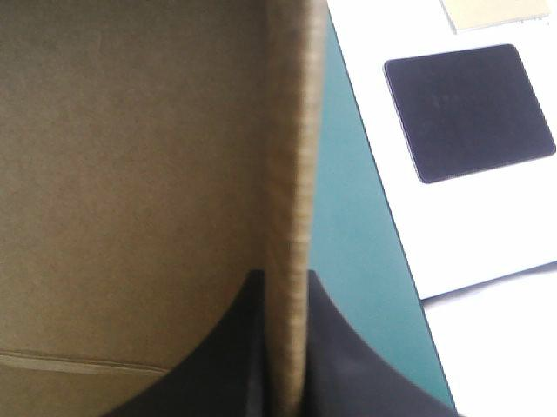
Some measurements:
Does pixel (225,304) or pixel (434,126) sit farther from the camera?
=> pixel (434,126)
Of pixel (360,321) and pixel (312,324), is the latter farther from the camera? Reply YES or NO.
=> NO
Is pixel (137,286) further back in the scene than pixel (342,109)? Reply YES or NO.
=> NO
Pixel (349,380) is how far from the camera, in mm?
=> 70
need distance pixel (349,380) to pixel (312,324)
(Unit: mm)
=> 20
